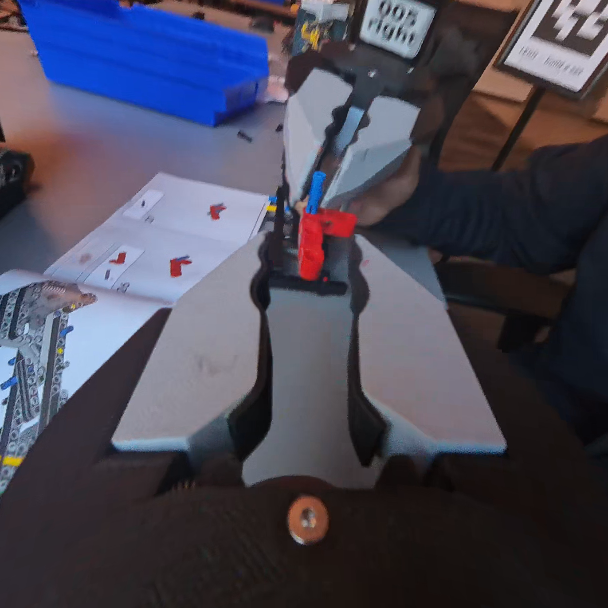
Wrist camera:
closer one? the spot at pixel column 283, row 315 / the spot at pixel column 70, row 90 spot at pixel column 283, row 315
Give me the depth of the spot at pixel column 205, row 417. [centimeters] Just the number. 7.0
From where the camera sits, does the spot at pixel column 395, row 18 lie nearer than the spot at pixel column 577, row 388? yep
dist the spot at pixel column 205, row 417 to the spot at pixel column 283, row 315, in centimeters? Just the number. 20.6
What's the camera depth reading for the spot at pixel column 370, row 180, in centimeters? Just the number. 14.9
